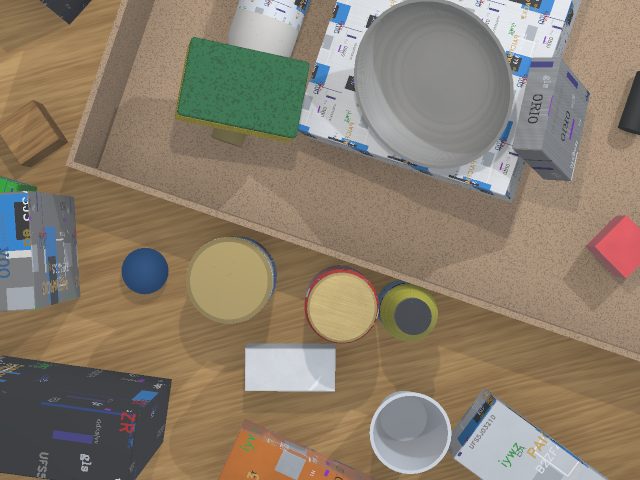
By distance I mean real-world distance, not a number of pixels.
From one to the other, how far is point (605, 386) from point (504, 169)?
0.251m

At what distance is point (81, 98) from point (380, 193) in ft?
0.961

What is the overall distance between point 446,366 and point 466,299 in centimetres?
13.9

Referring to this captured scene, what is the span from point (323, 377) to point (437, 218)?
18.4 centimetres

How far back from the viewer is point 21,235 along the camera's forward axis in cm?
99.4

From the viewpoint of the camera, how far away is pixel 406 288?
106.5 cm

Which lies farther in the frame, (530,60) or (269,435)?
(269,435)

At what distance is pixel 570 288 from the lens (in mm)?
1176

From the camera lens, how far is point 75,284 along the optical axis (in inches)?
45.60

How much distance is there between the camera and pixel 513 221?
3.856ft

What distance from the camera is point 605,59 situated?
46.22 inches

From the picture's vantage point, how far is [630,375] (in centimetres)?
117.9

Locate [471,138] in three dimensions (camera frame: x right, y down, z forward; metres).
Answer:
(0.128, -0.086, 1.063)

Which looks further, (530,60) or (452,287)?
(452,287)

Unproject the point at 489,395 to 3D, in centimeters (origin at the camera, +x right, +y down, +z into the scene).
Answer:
(15.2, 14.0, 113.3)

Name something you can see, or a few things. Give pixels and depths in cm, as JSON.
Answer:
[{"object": "bottle", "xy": [407, 310], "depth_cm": 102.7}, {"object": "cup", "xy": [410, 432], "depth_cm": 117.6}]

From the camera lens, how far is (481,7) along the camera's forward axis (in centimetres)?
108.5
